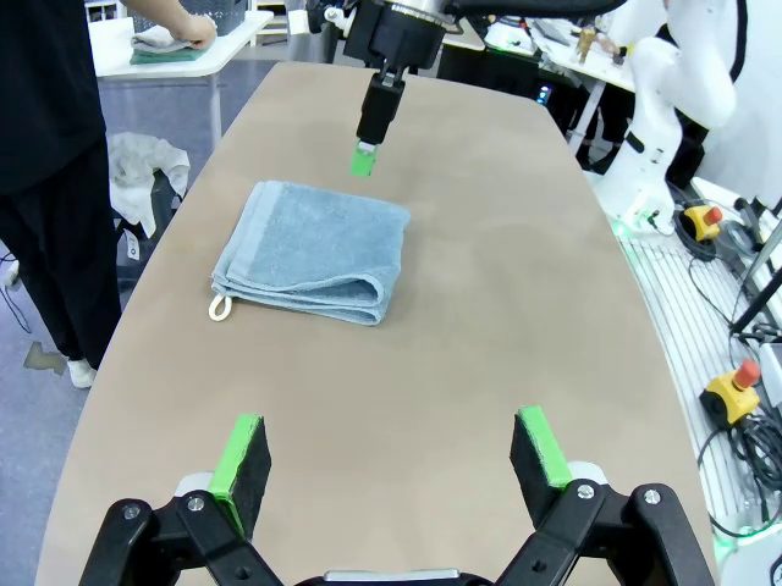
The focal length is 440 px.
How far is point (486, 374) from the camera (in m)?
0.41
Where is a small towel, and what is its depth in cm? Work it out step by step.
Pixel: (313, 250)
Endpoints: (226, 247), (396, 277)
Span in pixels = sqrt((396 - 226)^2 + (277 - 247)^2) = 173 px
True span: about 18.3 cm
Distance = focal length * true span / span in pixels = 440 * 18.3 / 173 = 46.5 cm
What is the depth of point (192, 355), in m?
0.37
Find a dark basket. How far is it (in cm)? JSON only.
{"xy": [229, 18], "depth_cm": 92.9}
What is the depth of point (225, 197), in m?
0.52
